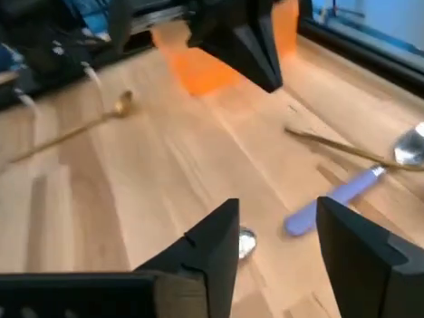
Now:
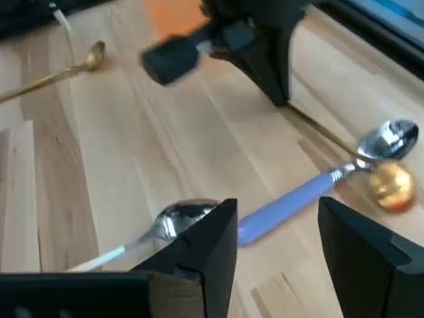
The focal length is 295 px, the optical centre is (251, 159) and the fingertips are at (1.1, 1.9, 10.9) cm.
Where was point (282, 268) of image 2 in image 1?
[312, 287]
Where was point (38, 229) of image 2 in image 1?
[75, 265]
